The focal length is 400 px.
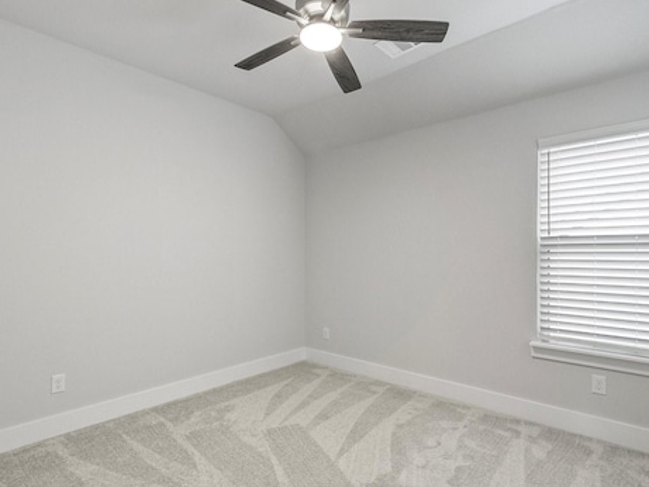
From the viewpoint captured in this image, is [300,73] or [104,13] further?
[300,73]

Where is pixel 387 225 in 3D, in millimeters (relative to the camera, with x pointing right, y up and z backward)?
(605, 159, -3857)

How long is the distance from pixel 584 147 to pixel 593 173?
7.7 inches

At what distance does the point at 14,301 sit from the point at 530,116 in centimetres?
375

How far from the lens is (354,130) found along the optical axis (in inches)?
154

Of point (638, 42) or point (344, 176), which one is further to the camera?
point (344, 176)

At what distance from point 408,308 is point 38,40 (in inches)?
135

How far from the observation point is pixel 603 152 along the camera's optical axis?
2737mm

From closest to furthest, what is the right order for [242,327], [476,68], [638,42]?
[638,42], [476,68], [242,327]

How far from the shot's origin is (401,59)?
299cm

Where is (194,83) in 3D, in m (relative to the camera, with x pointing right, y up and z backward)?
(-1.09, 1.33, -3.38)

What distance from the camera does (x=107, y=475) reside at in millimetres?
2111

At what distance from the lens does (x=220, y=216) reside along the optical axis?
12.1ft

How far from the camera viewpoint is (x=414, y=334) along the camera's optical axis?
3.62m

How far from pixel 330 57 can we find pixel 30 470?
2852mm

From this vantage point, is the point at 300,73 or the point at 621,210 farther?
the point at 300,73

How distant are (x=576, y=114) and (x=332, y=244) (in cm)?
237

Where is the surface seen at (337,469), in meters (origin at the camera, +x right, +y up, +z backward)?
(0.07, -1.29, -2.20)

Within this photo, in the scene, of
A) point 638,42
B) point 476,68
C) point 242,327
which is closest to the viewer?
point 638,42

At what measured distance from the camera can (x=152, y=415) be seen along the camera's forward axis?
2.89m

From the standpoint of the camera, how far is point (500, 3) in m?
2.34

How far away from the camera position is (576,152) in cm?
285

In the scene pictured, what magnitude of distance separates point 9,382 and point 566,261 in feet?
12.4
